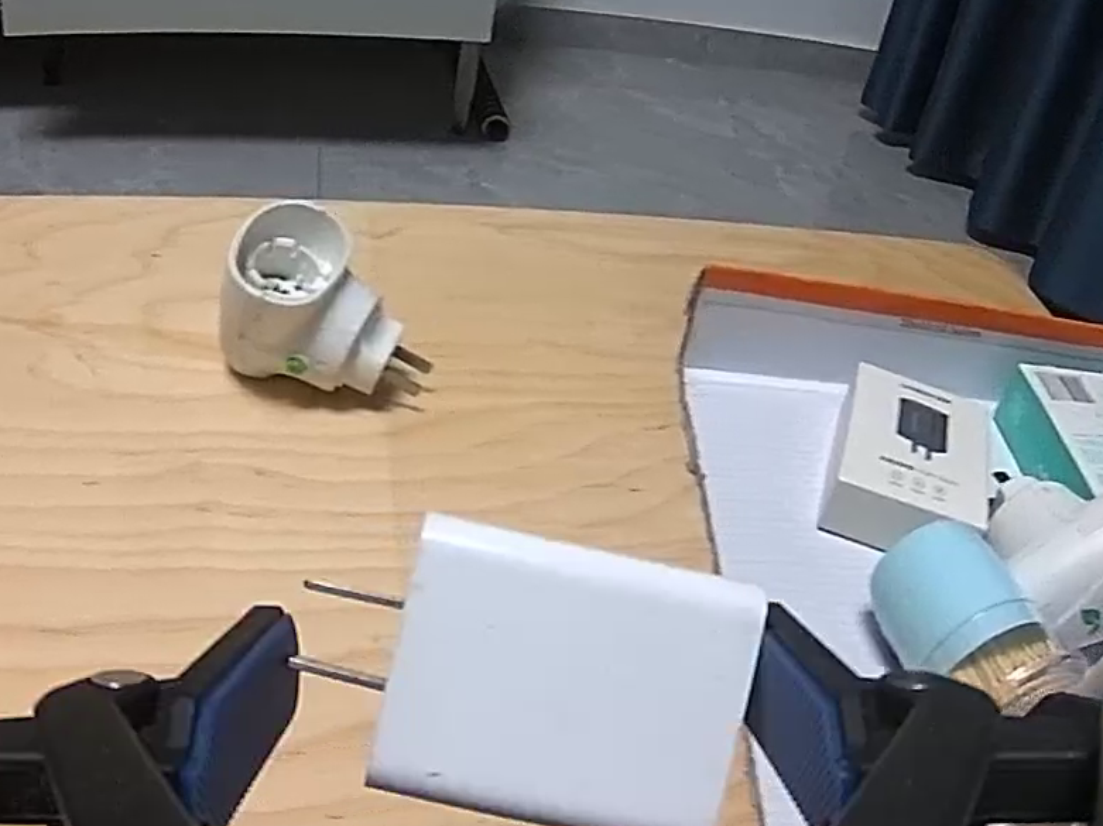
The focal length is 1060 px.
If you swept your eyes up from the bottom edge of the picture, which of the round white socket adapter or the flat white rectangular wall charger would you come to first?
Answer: the flat white rectangular wall charger
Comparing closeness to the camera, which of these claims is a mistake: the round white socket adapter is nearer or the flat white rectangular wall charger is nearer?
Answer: the round white socket adapter is nearer
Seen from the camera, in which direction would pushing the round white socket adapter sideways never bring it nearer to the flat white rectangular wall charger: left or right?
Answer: left
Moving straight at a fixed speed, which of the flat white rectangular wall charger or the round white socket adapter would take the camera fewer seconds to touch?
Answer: the flat white rectangular wall charger
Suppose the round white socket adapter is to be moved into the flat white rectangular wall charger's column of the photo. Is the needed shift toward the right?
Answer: yes
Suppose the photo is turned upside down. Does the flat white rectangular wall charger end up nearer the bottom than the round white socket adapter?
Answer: no
